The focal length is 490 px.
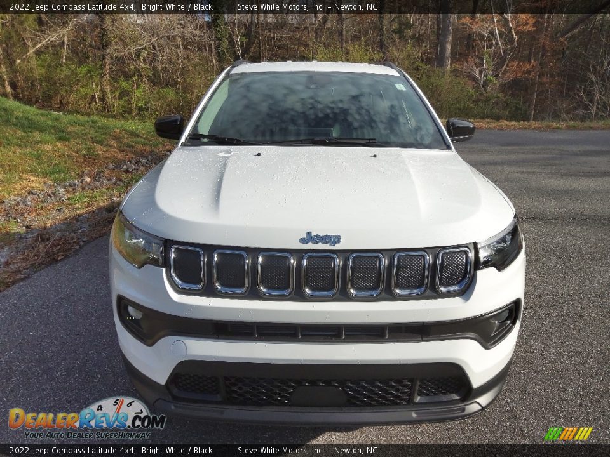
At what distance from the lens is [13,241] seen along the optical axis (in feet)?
15.9

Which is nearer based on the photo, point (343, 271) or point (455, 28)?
point (343, 271)

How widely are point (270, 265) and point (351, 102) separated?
191 cm

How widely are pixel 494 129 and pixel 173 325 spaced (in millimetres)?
15483

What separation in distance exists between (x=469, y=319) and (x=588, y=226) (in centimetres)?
448

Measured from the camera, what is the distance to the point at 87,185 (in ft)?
23.7

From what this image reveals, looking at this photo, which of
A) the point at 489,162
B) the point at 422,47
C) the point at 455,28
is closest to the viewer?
the point at 489,162

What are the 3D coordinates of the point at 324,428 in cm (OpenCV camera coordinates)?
(10, 103, 251)

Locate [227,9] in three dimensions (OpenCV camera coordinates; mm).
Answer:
(-4070, -11445, 25547)

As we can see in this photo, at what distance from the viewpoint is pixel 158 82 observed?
643 inches

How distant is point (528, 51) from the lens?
3375 cm

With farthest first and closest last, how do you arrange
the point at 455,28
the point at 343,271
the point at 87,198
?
the point at 455,28, the point at 87,198, the point at 343,271

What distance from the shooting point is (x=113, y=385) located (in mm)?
2732

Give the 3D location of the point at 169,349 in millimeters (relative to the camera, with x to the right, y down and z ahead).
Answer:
(-541, 485, 1959)

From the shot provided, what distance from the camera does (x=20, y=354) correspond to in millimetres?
3039

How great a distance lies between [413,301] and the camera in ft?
6.33

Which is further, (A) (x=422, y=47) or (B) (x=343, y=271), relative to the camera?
(A) (x=422, y=47)

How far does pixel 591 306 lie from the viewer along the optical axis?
370cm

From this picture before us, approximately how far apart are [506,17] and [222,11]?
17.0m

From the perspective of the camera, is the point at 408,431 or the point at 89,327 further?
the point at 89,327

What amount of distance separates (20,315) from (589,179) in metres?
8.23

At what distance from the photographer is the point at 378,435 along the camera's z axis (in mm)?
2428

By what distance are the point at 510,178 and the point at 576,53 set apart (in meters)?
31.4
